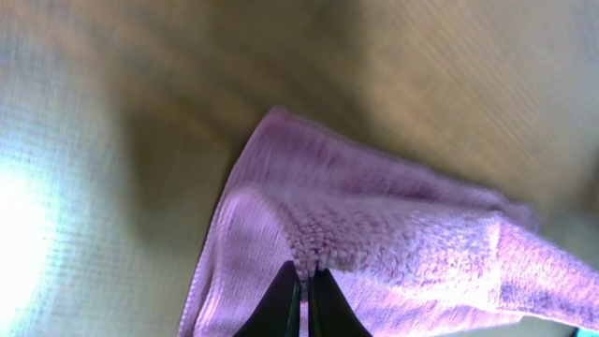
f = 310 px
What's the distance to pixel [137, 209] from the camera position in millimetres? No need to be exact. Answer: Around 120 mm.
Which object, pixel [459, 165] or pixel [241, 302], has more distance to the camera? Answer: Pixel [459, 165].
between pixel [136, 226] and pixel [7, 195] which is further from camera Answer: Pixel [136, 226].
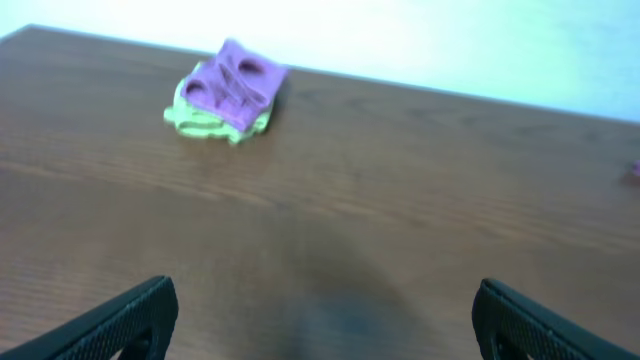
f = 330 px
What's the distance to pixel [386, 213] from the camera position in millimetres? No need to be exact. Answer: Around 389 mm.
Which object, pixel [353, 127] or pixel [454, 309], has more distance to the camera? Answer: Pixel [353, 127].
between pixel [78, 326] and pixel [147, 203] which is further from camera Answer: Pixel [147, 203].
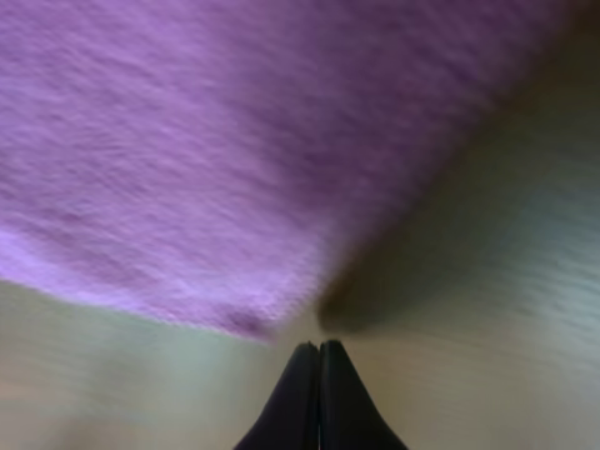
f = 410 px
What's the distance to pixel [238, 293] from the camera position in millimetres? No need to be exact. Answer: Around 96 mm.
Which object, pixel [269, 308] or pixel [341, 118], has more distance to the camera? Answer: Pixel [269, 308].
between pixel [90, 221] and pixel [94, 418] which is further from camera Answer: Pixel [94, 418].
